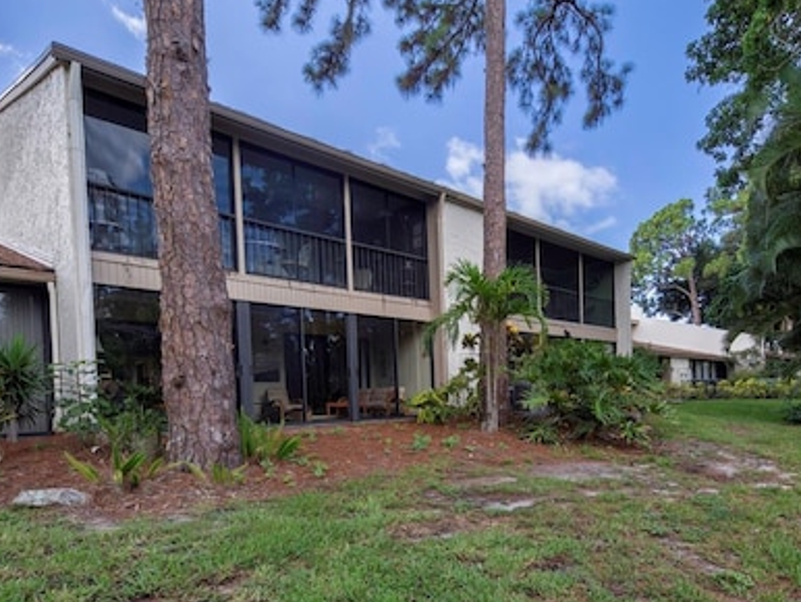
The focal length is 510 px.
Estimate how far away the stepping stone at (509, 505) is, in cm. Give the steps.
Edges: (483, 509), (535, 504)
True span ≈ 36.4 cm
Span in the image = √((535 − 483)² + (509 − 504)²) = 52 px
Distance from the camera = focal length × true span ÷ span in the image = 510 × 36.4 ÷ 52 = 357.0 cm
